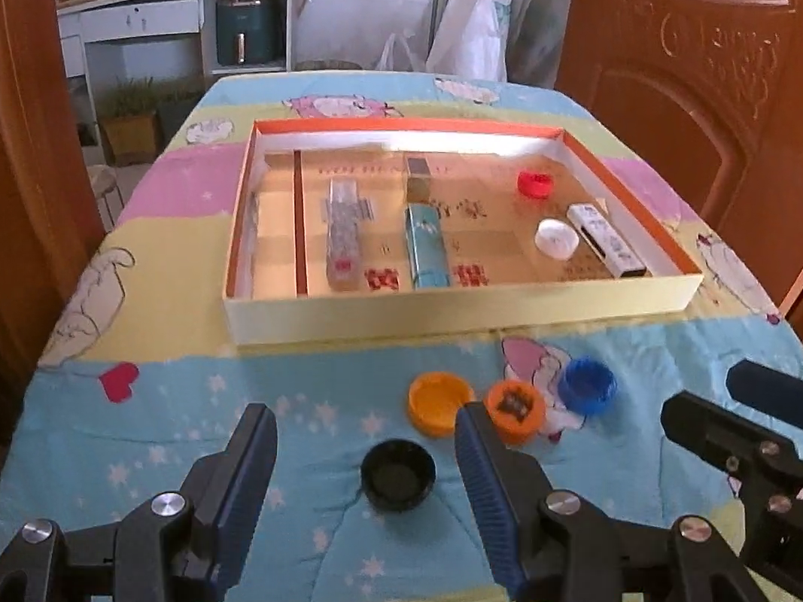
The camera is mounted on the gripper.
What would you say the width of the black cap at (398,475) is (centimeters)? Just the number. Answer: 3.1
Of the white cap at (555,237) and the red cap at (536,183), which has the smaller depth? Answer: white cap
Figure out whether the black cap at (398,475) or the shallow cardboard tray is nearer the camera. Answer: black cap
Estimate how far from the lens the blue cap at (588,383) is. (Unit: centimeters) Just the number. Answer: 21.7
